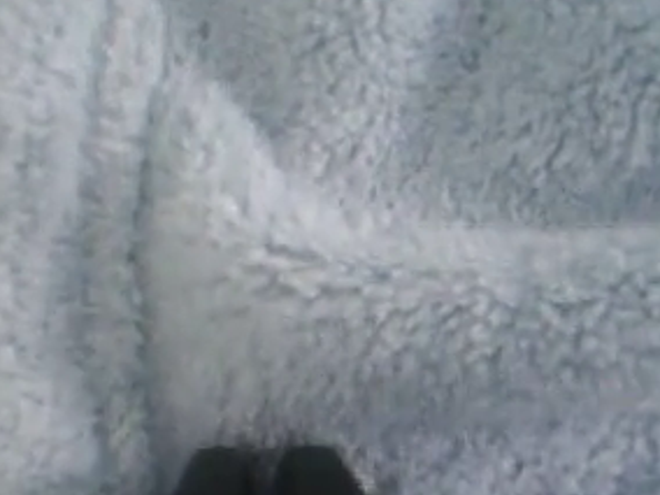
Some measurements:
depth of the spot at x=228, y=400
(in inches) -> It's roughly 5 inches from the lens.
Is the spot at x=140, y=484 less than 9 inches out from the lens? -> Yes
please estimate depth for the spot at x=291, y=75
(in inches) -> About 5 inches.
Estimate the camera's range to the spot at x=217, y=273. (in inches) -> Depth: 5 inches.
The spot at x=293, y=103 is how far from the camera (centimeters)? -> The camera is 12 centimeters from the spot at x=293, y=103.
